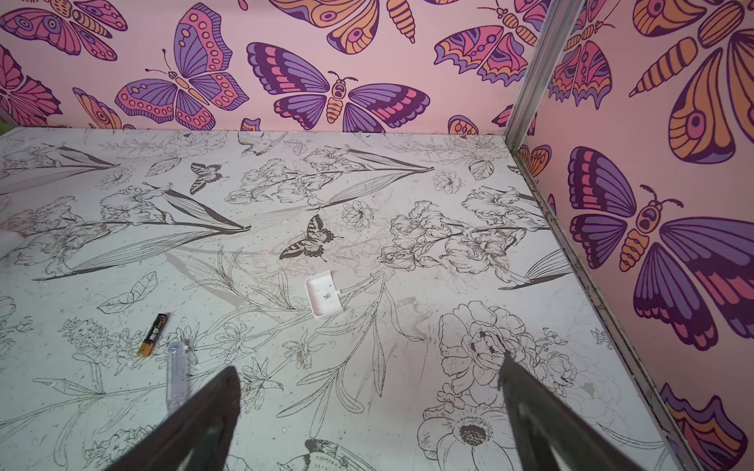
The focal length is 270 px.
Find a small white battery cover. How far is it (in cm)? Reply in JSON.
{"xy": [326, 305], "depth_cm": 32.3}
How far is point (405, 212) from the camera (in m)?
0.428
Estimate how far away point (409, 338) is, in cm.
29.9
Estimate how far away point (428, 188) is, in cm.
46.6
